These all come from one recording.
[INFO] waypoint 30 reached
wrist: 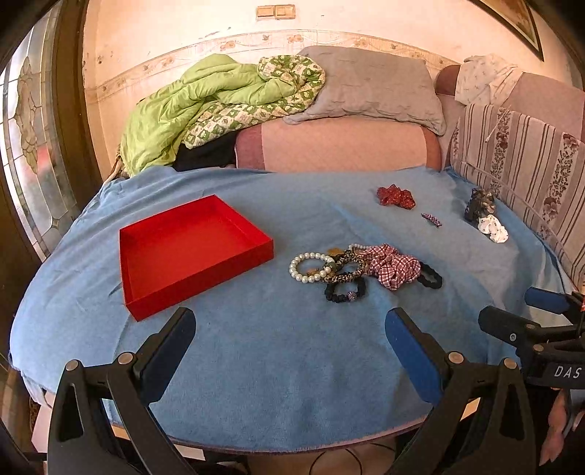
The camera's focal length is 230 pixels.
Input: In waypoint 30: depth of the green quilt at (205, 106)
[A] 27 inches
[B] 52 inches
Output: A
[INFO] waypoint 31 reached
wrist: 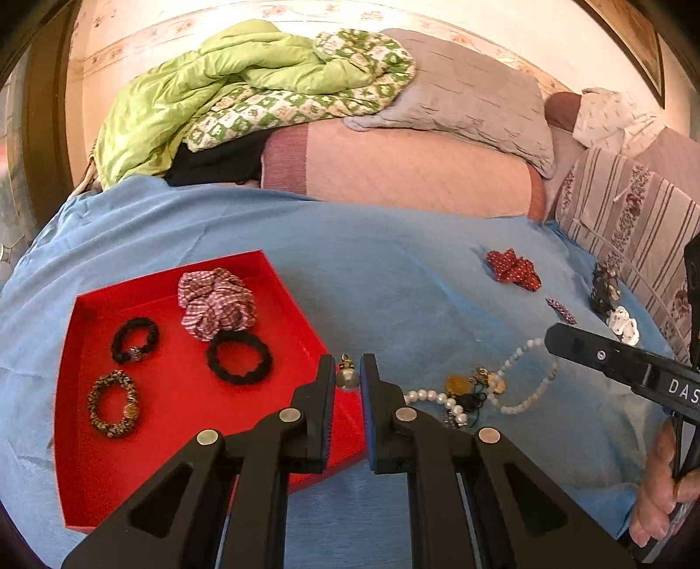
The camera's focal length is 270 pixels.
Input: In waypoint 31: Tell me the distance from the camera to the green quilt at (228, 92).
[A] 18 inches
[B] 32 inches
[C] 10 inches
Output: A
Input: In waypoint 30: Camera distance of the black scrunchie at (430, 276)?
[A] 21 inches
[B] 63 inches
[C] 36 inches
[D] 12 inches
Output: D
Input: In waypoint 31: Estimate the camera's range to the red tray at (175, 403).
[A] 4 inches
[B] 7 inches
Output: B
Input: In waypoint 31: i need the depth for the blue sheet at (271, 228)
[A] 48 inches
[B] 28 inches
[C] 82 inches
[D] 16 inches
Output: D
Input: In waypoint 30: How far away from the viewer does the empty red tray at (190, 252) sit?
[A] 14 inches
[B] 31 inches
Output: A
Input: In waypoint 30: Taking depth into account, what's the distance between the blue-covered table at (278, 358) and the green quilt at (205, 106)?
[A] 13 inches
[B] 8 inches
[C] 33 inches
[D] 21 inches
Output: C
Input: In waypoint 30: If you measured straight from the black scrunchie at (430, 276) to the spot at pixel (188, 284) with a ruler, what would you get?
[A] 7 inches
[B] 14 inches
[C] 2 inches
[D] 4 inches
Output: B
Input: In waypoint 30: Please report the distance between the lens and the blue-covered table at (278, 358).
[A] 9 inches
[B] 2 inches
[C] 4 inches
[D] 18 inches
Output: A
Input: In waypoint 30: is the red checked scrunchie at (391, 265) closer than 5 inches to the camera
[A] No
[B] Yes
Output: A
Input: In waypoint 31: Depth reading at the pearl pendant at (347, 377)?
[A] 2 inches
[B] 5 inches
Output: B
